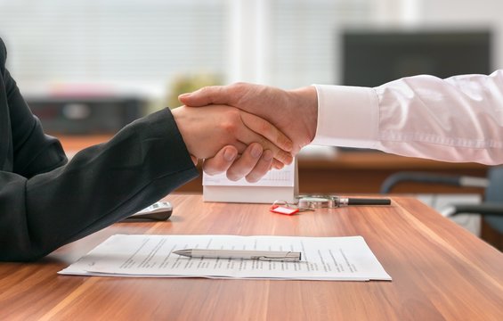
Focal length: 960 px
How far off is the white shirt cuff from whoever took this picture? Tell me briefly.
Depth: 1135 mm.

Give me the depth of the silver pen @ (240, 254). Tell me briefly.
969 mm or so.

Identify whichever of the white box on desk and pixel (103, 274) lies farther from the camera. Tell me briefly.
I think the white box on desk.

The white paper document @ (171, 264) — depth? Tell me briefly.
Its depth is about 952 mm.

